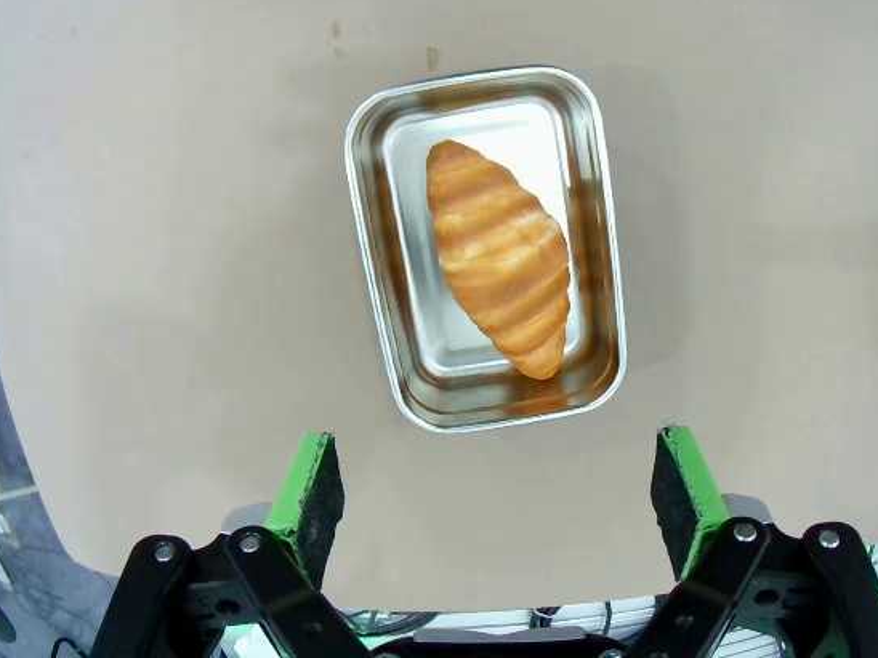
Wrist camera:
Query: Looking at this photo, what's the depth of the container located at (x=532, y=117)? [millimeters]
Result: Approx. 320 millimeters.
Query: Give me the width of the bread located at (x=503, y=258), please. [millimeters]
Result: Approx. 66 millimeters.
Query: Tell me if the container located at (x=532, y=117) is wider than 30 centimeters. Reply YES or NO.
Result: NO.
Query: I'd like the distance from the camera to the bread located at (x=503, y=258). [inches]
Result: Approx. 11.7 inches.
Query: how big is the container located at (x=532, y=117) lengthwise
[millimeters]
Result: Approx. 195 millimeters.
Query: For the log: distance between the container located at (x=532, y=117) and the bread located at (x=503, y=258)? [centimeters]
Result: Approx. 8.6 centimeters.
